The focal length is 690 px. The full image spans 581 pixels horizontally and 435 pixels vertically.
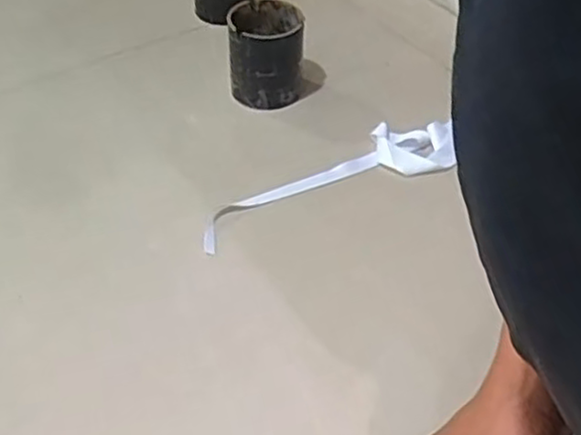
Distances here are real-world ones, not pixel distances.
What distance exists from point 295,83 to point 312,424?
0.389 meters

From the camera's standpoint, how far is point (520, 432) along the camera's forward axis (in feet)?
1.313

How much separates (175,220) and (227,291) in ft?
0.326

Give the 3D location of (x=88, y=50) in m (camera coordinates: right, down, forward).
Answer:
(-0.245, -0.204, 0.829)

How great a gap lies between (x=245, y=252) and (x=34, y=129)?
0.276 meters

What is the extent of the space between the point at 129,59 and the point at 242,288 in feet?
1.232

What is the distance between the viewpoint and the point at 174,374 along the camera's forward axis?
0.534 metres

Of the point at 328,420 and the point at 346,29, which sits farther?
the point at 346,29

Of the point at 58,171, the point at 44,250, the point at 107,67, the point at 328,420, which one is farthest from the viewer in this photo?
the point at 107,67

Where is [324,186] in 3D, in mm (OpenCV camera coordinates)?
(34, -32, 686)

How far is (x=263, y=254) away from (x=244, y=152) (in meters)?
0.151

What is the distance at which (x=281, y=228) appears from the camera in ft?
2.118

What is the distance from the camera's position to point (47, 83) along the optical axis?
78.5 cm

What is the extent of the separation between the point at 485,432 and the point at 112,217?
0.390 m

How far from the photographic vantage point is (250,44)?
724 mm

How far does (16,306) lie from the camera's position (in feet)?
1.886

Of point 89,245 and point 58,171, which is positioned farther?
point 58,171

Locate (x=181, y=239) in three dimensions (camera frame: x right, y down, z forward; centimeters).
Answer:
(-9.9, 1.9, 63.5)

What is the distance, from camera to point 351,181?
69.2 centimetres

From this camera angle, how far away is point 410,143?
0.723 metres

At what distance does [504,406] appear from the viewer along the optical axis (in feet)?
1.343

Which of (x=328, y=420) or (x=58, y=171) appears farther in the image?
(x=58, y=171)

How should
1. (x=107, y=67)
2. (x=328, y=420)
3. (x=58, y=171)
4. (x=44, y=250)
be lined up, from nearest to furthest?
(x=328, y=420), (x=44, y=250), (x=58, y=171), (x=107, y=67)
